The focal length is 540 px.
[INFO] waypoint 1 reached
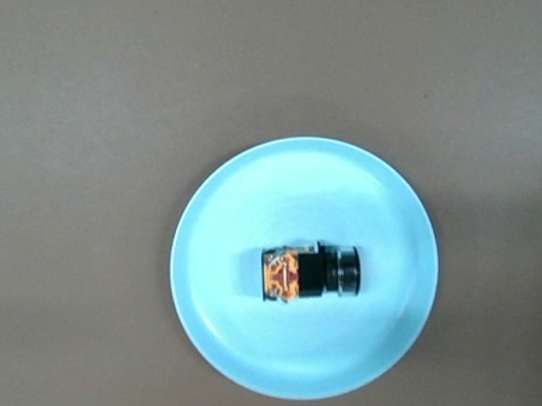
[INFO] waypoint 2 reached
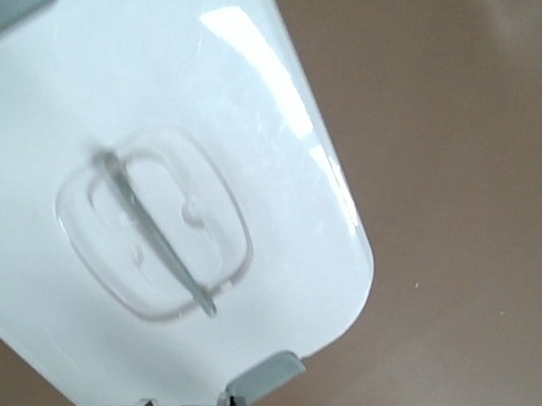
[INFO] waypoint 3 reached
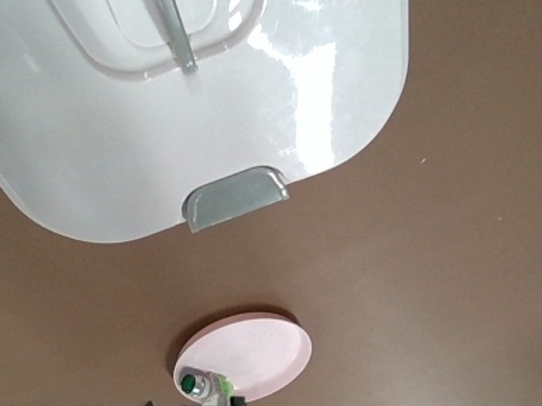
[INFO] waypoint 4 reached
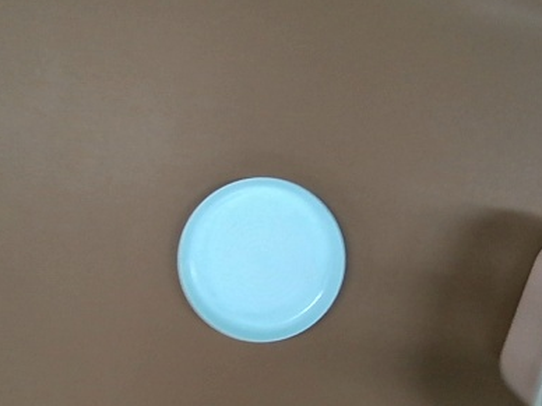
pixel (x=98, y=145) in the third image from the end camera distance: 0.290 m.
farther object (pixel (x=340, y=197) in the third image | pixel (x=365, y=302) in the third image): Pixel (x=365, y=302) in the third image.
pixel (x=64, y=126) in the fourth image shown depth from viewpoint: 0.617 m.
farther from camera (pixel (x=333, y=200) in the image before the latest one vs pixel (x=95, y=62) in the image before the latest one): Pixel (x=333, y=200) in the image before the latest one.
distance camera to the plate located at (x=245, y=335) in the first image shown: 0.390 m.
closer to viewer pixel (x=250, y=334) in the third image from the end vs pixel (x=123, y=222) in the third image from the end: Pixel (x=123, y=222) in the third image from the end.
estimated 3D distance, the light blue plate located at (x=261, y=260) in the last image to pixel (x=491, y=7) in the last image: 0.373 m.
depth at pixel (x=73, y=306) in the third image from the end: 0.321 m.
